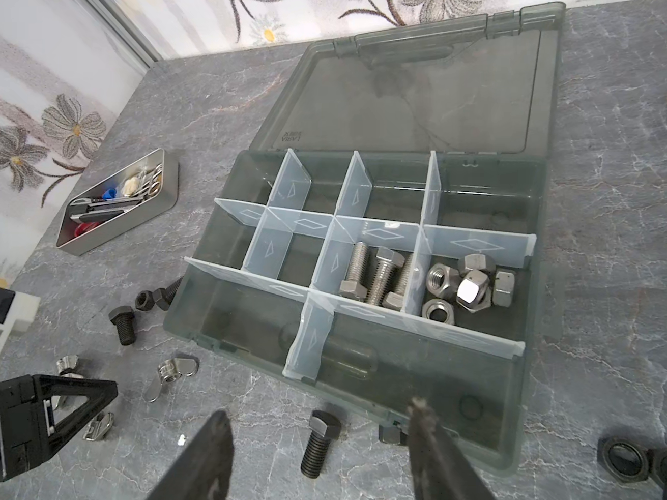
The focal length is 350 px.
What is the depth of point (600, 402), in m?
0.218
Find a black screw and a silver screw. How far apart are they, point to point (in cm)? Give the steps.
Black screw: pixel (123, 316), depth ≈ 40.5 cm
Silver screw: pixel (388, 259), depth ≈ 28.6 cm
Offset in the image plane ≈ 29.5 cm
Depth offset = 40.5 - 28.6 = 11.9 cm
Straight-line distance = √(offset in the image plane² + depth offset²) = √(29.5² + 11.9²) = 31.8 cm
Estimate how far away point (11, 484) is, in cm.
38.8
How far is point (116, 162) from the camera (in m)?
0.601
